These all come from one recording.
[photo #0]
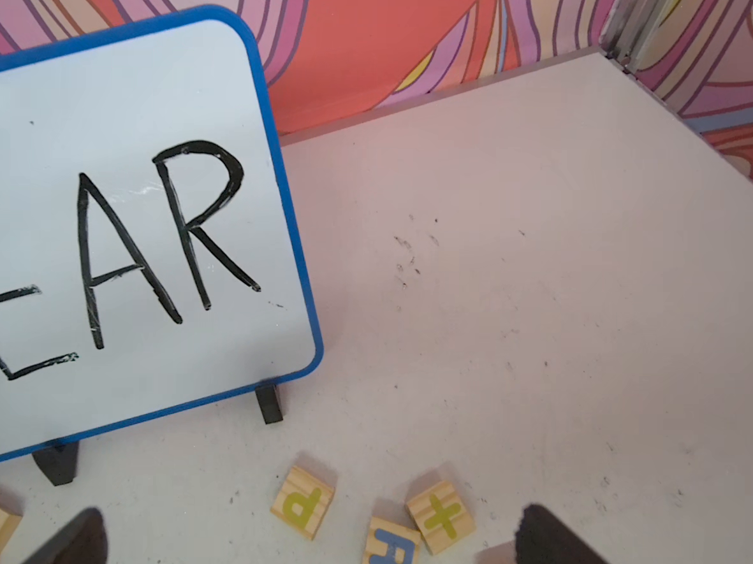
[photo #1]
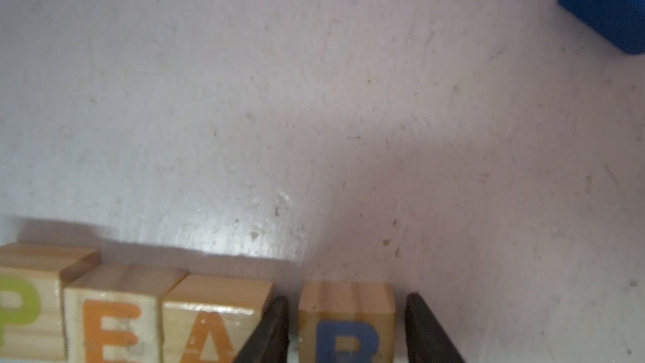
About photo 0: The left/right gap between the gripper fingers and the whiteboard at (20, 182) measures 0.151 m left.
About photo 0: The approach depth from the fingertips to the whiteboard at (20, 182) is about 0.152 m.
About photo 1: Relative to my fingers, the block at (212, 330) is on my left.
